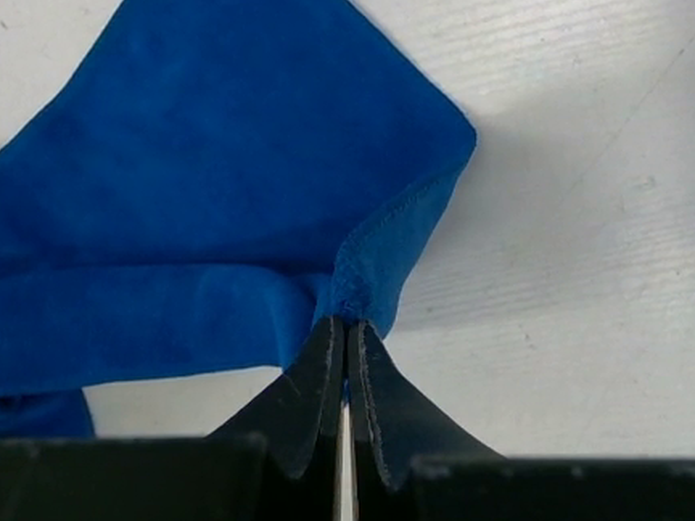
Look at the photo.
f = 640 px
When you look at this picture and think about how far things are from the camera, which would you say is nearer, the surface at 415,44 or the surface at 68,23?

surface at 415,44

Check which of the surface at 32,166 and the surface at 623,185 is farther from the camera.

surface at 32,166

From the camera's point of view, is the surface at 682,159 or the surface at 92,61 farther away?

surface at 92,61

